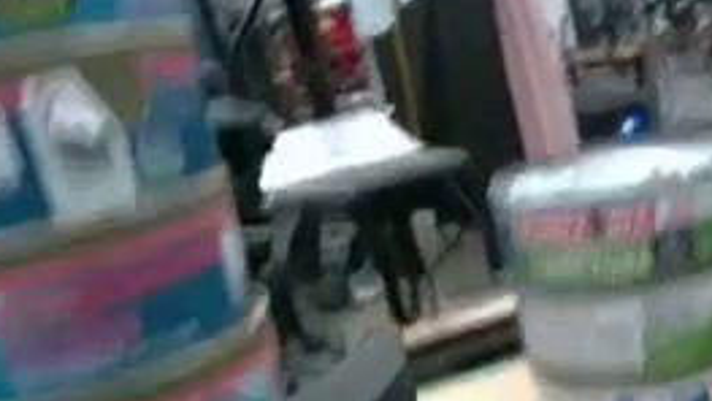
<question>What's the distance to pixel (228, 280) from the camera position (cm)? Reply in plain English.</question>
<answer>The distance between the lens and pixel (228, 280) is 25 cm.</answer>
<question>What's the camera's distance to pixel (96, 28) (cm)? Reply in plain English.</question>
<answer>The image puts pixel (96, 28) at a depth of 22 cm.</answer>
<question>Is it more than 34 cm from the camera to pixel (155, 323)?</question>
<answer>nope</answer>
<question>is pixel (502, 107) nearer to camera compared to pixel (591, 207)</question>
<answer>nope</answer>
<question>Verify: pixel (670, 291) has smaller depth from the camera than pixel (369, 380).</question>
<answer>nope</answer>
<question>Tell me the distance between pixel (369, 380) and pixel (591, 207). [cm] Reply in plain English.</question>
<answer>Pixel (369, 380) and pixel (591, 207) are 18 cm apart.</answer>
